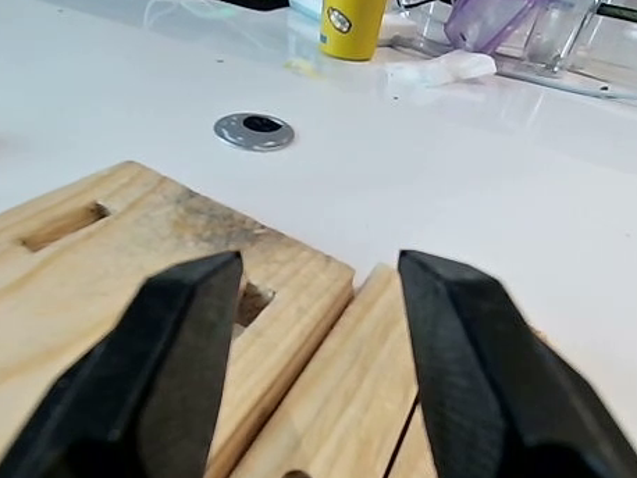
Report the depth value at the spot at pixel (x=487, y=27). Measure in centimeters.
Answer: 53 cm.
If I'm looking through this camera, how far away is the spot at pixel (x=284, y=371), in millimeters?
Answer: 137 mm.
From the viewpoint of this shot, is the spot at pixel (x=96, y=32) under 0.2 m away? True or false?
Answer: False.
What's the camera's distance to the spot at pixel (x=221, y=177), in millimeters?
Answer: 259 mm.
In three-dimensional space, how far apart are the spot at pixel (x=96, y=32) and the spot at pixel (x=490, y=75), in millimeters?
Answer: 451 mm.
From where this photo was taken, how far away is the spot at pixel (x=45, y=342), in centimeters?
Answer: 13 cm.
